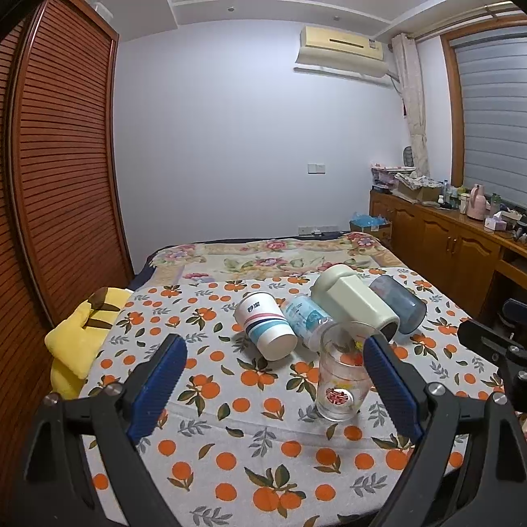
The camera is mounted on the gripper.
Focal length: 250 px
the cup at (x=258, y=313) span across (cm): 6
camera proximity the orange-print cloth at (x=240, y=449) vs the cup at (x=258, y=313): orange-print cloth
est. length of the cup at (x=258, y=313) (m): 0.10
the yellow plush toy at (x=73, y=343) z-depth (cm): 41
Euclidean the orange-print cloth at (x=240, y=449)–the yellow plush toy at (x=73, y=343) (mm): 465
